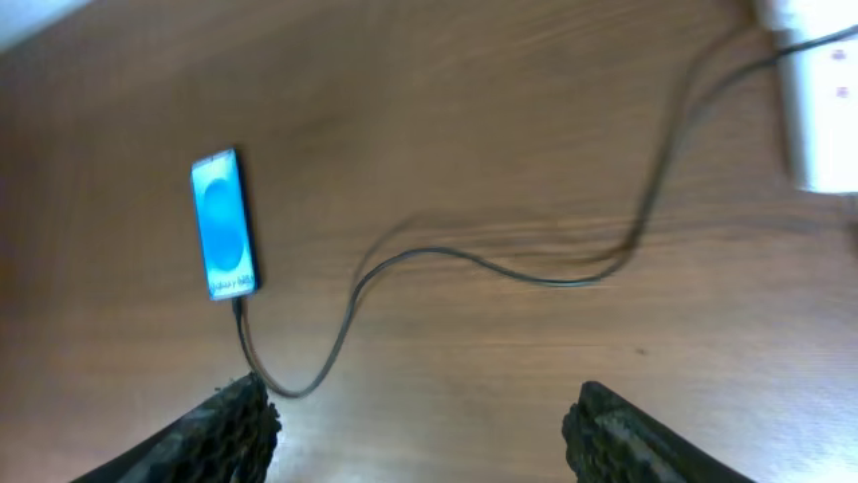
### What left-right and up-down translation of the end effector aligns it with the wall controller located at (821, 69), leaving depth alone?
[A] 24 centimetres to the left and 6 centimetres up
[B] 24 centimetres to the right and 6 centimetres down
[C] 24 centimetres to the right and 6 centimetres up
[D] 24 centimetres to the left and 6 centimetres down
C

